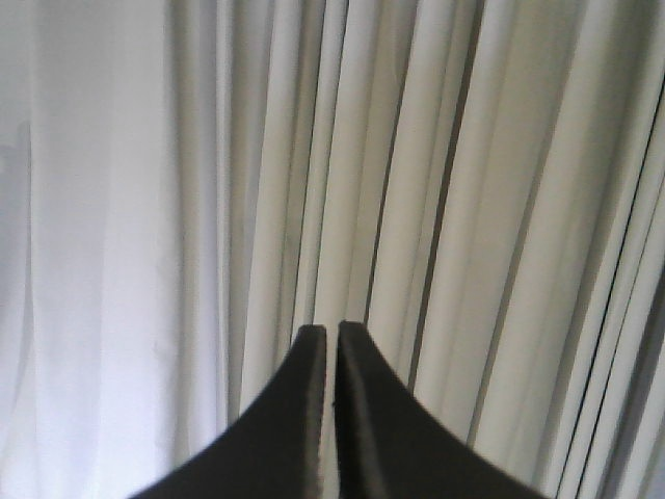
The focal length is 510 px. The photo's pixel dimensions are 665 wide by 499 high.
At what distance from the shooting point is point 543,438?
1049 millimetres

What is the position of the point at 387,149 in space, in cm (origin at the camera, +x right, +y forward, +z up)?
(9.5, 96.6, 15.8)

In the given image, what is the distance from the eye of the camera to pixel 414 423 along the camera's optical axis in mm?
78

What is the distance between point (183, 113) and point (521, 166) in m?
0.608

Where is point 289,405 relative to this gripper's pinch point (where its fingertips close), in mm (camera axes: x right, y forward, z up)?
(-7, -38, 3)

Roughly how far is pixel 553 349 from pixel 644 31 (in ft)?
1.896

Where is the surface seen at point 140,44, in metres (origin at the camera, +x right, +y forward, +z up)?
(-0.320, 0.852, 0.311)

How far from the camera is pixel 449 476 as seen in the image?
0.063m

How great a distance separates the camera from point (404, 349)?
3.463 feet

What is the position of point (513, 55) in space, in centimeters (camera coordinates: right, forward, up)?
(29.8, 87.8, 30.0)

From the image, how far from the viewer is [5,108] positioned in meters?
0.913

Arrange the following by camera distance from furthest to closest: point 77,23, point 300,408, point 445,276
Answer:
point 445,276
point 77,23
point 300,408

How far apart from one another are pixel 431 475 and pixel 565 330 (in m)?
1.044

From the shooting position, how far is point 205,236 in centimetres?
98.5

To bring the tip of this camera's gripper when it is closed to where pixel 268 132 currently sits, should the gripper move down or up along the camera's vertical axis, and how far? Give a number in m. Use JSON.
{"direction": "up", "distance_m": 0.214}

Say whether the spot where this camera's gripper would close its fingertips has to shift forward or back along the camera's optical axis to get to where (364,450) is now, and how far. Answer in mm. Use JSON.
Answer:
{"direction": "back", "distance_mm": 50}

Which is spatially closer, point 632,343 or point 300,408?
point 300,408

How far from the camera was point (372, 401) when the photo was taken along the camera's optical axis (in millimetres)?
84

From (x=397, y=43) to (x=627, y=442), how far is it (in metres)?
0.870

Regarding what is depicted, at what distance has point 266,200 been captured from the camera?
0.972 meters

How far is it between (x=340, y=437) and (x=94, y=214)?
938 millimetres

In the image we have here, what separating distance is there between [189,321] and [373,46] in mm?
622

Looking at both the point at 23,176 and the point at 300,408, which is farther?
the point at 23,176

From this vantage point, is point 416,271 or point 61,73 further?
point 416,271

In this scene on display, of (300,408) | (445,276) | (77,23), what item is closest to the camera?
(300,408)

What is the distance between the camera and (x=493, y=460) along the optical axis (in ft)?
3.432

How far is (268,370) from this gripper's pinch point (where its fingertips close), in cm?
100.2
